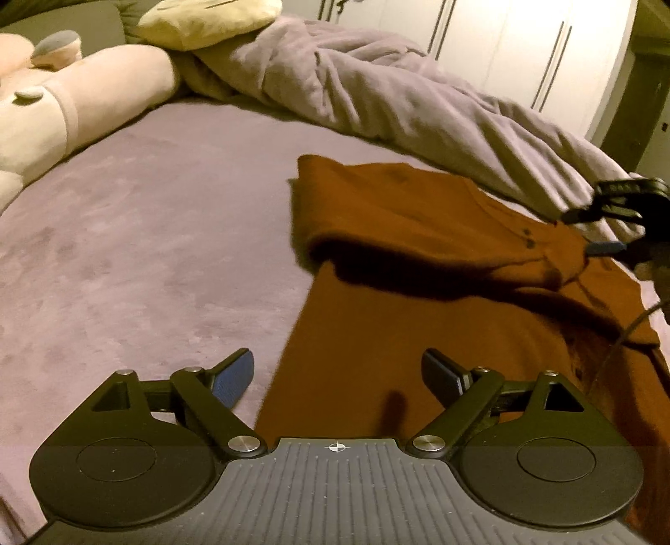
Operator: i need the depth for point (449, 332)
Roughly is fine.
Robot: Depth: 200 mm.
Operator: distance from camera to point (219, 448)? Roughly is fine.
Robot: 58 mm.
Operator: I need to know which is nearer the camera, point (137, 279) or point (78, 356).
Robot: It looks like point (78, 356) is nearer.
